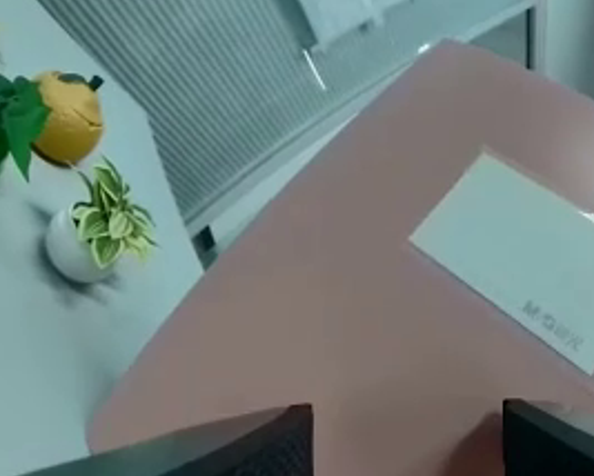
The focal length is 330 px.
What is the direct line distance between the white label seen at [535, 256] and pixel [292, 279]?
Answer: 8.2 cm
The white label seen at [535, 256] — depth?
Answer: 8.8 cm
What is the depth value of pixel [530, 390]?
Answer: 7.8 cm
